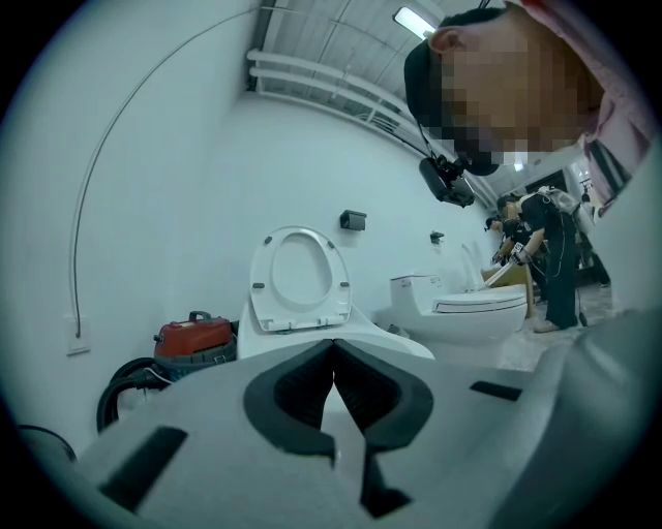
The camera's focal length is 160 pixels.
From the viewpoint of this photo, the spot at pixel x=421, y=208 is 163.7 cm away.
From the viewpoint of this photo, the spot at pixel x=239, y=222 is 85.4 cm away.
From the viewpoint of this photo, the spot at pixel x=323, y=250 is 64.9 cm away.
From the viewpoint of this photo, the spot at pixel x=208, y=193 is 79.9 cm away.
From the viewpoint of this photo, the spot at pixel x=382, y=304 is 112.6 cm away.
